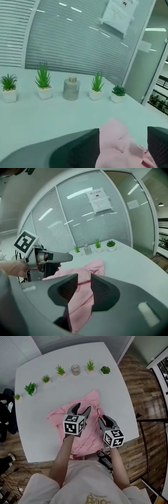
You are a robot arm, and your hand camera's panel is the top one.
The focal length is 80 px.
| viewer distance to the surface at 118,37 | 0.80 metres |
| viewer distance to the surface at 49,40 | 0.67 metres |
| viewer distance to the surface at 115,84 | 1.07 metres |
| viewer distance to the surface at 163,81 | 1.44 metres |
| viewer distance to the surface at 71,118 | 0.28 metres |
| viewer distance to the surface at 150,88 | 1.46 metres |
